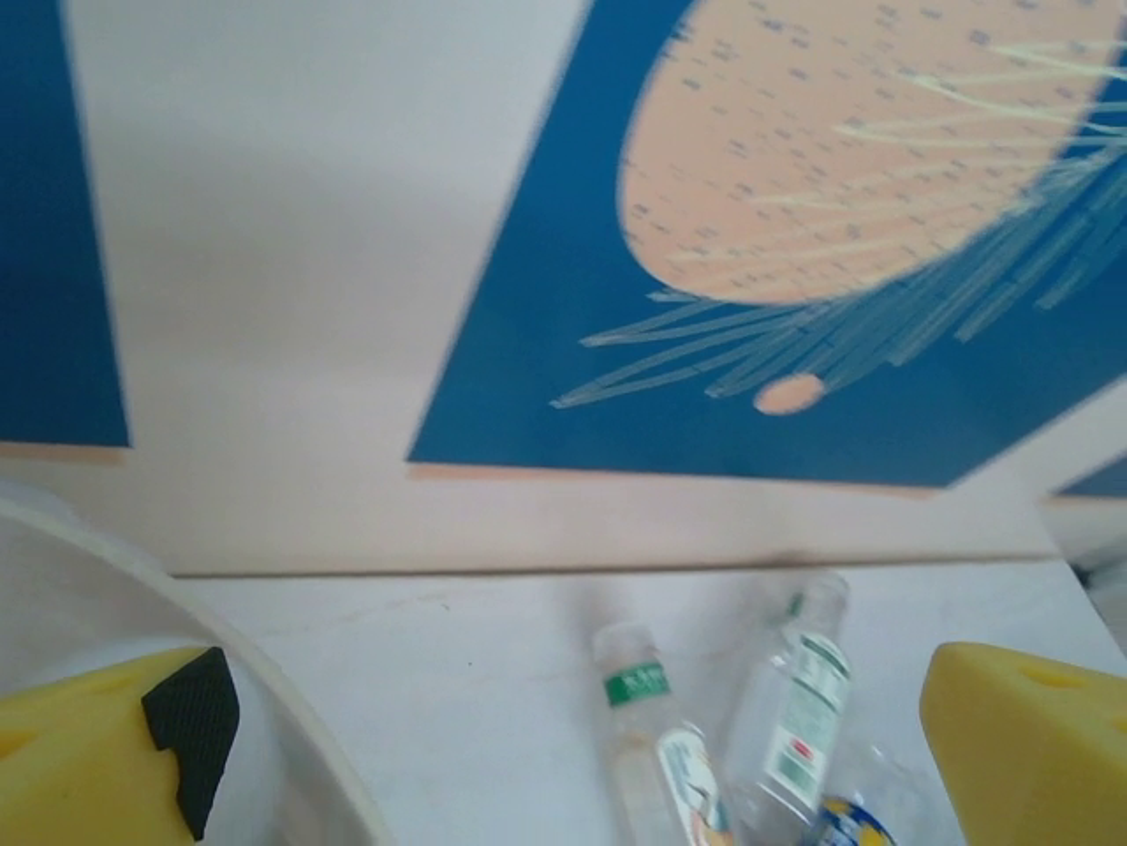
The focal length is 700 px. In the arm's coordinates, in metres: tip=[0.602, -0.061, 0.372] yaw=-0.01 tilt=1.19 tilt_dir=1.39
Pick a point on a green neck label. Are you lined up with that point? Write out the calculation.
Green neck label: pixel (640, 682)
Spot straight below the gripper: below the picture
Gap right in the picture ~ 0.167 m
Gap up in the picture ~ 0.121 m
Picture right, in the arm's axes = (cos(yaw), sin(yaw)) = (cos(-0.01), sin(-0.01)) = (1.000, -0.010)
Picture up, in the arm's axes = (-sin(yaw), cos(yaw)) = (0.010, 1.000)
Move = gap right * picture right + gap up * picture up = 0.167 * (1.000, -0.010) + 0.121 * (0.010, 1.000) = (0.168, 0.119) m
Goal = tip + move = (0.602, -0.061) + (0.168, 0.119) = (0.770, 0.058) m
Distance to move = sqrt(0.168**2 + 0.119**2) = 0.206 m
Lined up (within 0.02 m)? 0.206 >= 0.02, so no
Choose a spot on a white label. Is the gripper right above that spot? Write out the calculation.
White label: pixel (803, 739)
Spot straight below the gripper: below the picture
Gap right in the picture ~ 0.270 m
Gap up in the picture ~ 0.094 m
Picture right, in the arm's axes = (cos(yaw), sin(yaw)) = (cos(-0.01), sin(-0.01)) = (1.000, -0.010)
Picture up, in the arm's axes = (-sin(yaw), cos(yaw)) = (0.010, 1.000)
Move = gap right * picture right + gap up * picture up = 0.270 * (1.000, -0.010) + 0.094 * (0.010, 1.000) = (0.271, 0.091) m
Goal = tip + move = (0.602, -0.061) + (0.271, 0.091) = (0.873, 0.030) m
Distance to move = sqrt(0.271**2 + 0.091**2) = 0.286 m
Lined up (within 0.02 m)? 0.286 >= 0.02, so no
